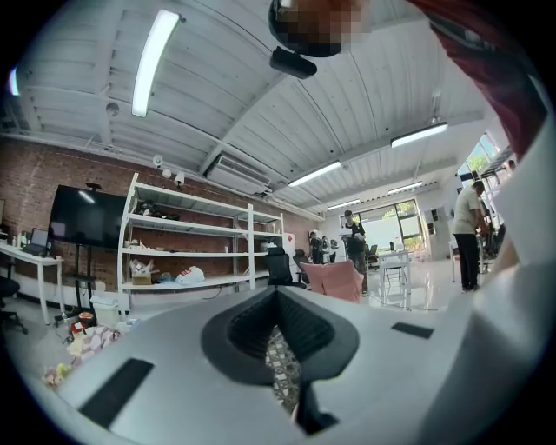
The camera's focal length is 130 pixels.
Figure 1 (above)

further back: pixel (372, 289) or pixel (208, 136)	pixel (372, 289)
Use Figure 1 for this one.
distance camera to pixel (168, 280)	4.6ft
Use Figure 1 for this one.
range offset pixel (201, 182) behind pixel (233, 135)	2.7ft
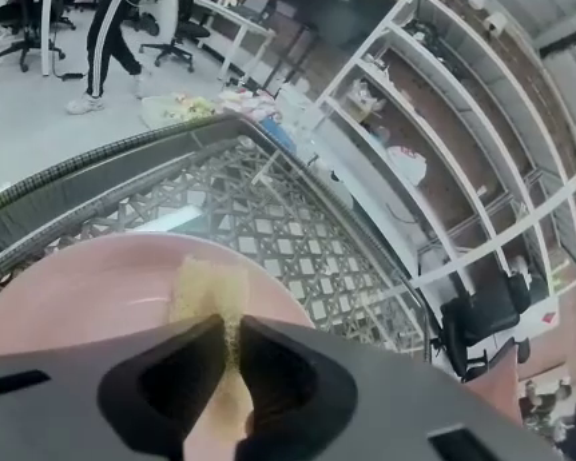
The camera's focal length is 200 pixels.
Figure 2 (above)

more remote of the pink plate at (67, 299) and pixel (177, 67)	pixel (177, 67)
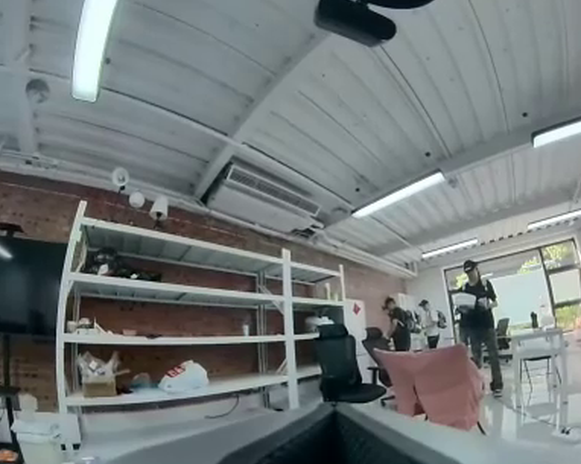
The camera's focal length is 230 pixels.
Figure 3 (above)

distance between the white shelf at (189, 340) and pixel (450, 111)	10.4ft
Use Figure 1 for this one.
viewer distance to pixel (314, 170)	8.1ft
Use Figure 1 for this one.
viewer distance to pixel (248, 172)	8.5ft
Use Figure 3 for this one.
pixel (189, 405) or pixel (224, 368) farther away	pixel (224, 368)
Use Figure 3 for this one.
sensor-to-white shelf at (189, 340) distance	5.4ft
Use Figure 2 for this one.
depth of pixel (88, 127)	2.3ft
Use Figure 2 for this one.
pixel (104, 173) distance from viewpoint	0.5ft
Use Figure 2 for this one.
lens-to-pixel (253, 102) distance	3.1ft
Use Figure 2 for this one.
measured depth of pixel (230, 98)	3.1ft
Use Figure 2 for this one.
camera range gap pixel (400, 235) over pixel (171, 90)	3.2ft
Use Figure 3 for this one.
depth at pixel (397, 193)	9.4ft
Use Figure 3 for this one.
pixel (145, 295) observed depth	6.3ft
